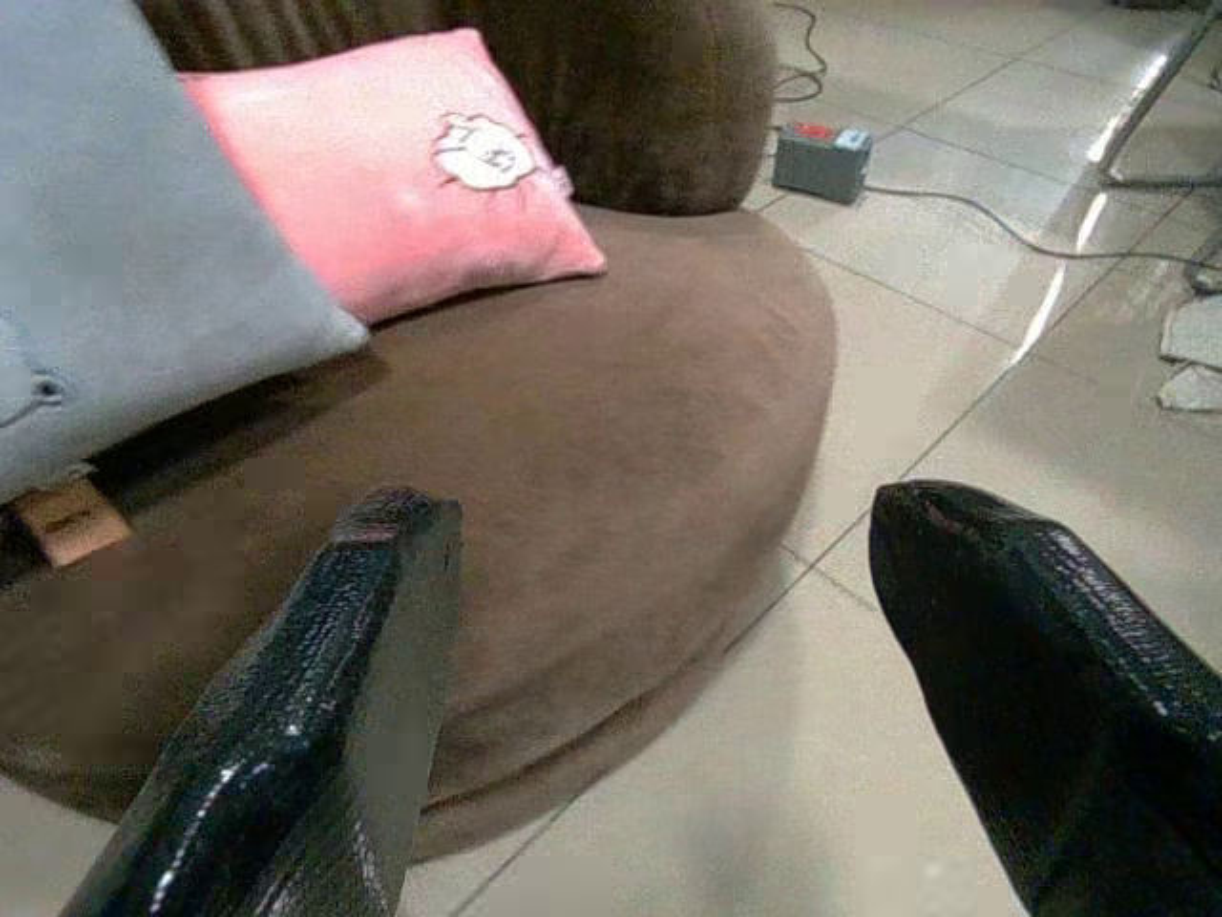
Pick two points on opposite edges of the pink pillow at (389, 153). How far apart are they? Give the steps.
Physical size ≈ 21.7 cm
Edge pixels: (366, 47), (423, 306)
Size in the image = √((423 - 366)² + (306 - 47)²) = 265 px
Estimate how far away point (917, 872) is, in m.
0.689
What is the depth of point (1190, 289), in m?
1.301
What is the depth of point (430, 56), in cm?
61.7
